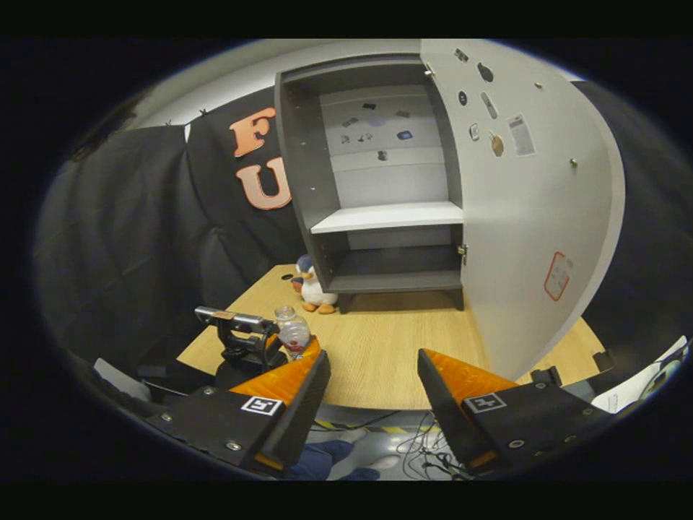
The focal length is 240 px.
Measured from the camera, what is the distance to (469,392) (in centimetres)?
7.9

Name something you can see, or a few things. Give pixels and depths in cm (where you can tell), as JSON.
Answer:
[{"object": "open door", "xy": [528, 217]}, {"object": "bottle", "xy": [293, 334]}, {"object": "table", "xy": [383, 347], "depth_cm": 57.6}, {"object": "blue shoe", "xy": [380, 462]}]

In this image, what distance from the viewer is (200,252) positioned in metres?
1.16

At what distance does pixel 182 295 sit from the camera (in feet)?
4.00

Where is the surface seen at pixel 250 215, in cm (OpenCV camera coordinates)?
(-52.2, -27.2, 115.3)

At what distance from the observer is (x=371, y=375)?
0.49 metres

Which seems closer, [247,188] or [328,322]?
[328,322]

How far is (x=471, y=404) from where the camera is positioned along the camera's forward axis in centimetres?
6.3

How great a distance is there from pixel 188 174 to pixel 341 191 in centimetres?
90.4

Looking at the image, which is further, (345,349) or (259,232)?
(259,232)

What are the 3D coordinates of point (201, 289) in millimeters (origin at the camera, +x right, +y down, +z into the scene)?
(-930, 206, 1250)

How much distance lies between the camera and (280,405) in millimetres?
75

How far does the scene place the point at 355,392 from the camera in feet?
1.48

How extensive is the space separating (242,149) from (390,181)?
80.1cm

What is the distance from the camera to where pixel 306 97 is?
21.73 inches

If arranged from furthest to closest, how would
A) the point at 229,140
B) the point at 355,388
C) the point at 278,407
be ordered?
the point at 229,140, the point at 355,388, the point at 278,407

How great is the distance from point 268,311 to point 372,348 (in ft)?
1.53

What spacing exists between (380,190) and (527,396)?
862mm
